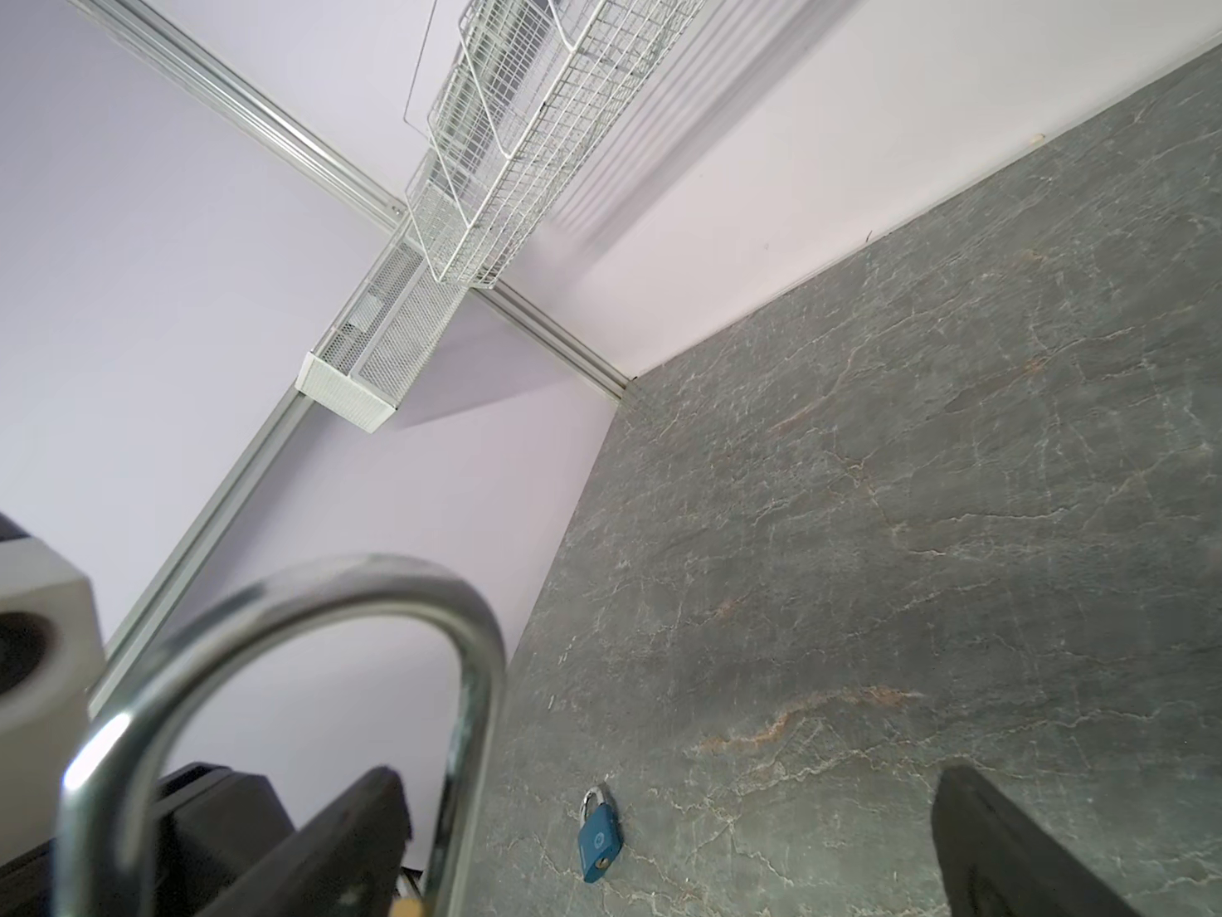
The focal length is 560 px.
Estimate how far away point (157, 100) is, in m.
0.70
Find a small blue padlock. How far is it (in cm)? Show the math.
Pixel: (601, 835)
Endpoints: (593, 788), (604, 873)
Size in the image = √((604 − 593)² + (873 − 788)²) = 86 px
True size ≈ 6.6 cm
Depth = focal length × true size ÷ size in the image = 560 × 6.6 ÷ 86 = 43.0 cm
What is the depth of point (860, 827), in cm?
29.4
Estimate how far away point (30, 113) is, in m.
0.63
